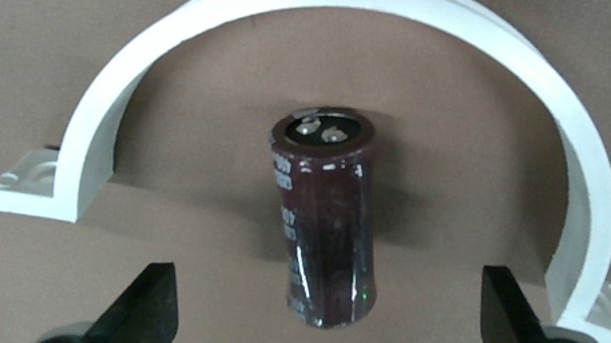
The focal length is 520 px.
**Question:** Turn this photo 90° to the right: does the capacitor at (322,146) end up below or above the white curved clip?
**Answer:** Below.

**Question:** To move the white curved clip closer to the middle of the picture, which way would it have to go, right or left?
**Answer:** Right.

